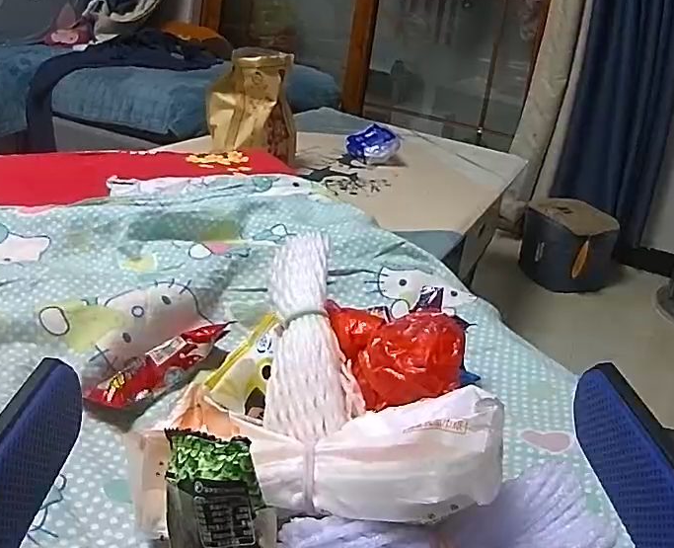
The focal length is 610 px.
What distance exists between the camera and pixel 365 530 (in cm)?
22.8

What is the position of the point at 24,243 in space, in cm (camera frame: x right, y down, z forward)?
(-26.2, -2.0, 46.1)

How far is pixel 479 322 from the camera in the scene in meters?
0.461

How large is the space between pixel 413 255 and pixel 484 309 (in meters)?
0.101

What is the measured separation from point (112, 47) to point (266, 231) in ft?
6.734

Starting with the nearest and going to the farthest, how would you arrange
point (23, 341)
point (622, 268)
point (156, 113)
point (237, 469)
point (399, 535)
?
point (237, 469) → point (399, 535) → point (23, 341) → point (156, 113) → point (622, 268)

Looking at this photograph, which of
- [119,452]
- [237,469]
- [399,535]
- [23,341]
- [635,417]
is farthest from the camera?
[23,341]

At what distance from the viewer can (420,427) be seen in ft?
0.729

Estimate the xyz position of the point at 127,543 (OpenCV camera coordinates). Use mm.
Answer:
(-91, 122, 241)

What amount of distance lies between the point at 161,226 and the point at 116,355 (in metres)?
0.184

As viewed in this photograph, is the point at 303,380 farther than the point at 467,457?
Yes

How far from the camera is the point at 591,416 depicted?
0.106 meters

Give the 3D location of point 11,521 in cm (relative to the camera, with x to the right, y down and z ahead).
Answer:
(-4.9, 3.9, 7.8)

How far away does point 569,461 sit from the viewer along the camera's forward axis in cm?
32.7

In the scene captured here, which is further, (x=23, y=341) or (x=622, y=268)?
(x=622, y=268)

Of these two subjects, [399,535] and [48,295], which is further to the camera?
[48,295]

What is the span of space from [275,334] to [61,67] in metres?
2.111

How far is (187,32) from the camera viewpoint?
2543mm

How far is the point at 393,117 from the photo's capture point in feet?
8.771

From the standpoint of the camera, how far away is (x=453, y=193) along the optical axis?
1313 mm

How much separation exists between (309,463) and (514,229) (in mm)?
2106

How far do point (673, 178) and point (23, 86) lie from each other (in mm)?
2468

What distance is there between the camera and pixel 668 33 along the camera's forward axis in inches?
69.72
